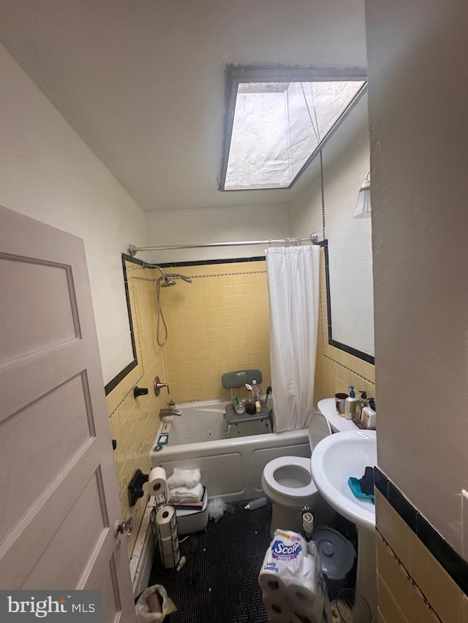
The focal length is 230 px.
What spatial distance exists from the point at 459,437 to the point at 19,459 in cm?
87

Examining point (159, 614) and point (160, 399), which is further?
point (160, 399)

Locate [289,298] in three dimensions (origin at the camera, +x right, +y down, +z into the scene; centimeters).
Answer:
(46, -11, 194)

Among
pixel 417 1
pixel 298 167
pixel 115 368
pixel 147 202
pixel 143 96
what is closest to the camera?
pixel 417 1

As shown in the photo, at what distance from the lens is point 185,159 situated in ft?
4.85

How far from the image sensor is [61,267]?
737 mm

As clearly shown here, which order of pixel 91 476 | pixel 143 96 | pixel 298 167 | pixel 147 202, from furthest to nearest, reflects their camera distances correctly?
pixel 147 202, pixel 298 167, pixel 143 96, pixel 91 476

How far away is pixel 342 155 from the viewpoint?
1479mm

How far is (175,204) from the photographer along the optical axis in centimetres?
225

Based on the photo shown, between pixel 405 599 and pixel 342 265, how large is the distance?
4.95 feet

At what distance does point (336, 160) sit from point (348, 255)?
634 millimetres

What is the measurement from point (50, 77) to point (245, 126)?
0.83 m

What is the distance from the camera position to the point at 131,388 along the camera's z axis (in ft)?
5.19

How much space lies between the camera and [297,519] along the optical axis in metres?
1.43

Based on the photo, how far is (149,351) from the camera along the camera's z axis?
2100 mm

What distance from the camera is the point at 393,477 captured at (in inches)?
22.7

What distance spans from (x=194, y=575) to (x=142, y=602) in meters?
0.32

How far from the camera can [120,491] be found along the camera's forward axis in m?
1.29

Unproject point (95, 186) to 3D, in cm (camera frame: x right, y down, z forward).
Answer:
(-79, -71, 133)

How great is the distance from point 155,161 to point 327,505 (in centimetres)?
244

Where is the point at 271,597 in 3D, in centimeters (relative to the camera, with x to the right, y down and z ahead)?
(16, 125, 103)

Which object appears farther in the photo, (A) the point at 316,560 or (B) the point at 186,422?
(B) the point at 186,422

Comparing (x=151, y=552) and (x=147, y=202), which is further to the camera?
(x=147, y=202)
